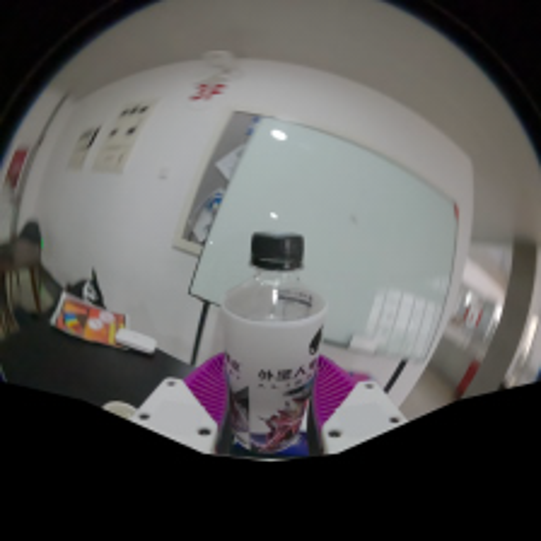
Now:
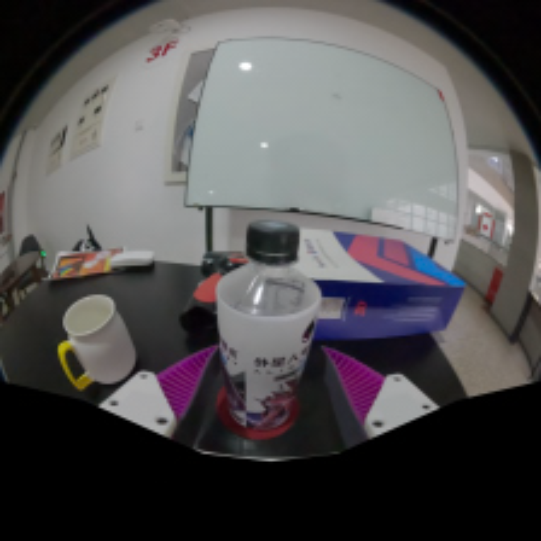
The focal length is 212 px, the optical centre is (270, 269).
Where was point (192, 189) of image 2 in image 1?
[198, 279]
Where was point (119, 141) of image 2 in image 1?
[141, 179]
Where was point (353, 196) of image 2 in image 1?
[340, 323]
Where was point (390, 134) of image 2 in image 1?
[391, 265]
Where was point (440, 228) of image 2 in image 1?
[414, 351]
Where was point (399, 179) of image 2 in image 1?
[386, 310]
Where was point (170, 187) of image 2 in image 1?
[177, 252]
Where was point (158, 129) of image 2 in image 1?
[180, 186]
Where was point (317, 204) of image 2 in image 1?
hidden
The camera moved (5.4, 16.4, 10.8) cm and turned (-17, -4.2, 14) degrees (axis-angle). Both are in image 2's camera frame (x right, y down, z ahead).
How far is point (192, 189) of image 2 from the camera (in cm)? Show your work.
Same point in image 1: (198, 279)
Lens distortion: too large to triangulate
Depth by eye: about 72.7 cm
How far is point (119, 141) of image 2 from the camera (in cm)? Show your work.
Same point in image 1: (141, 179)
Lens distortion: too large to triangulate
Depth by eye: about 98.0 cm
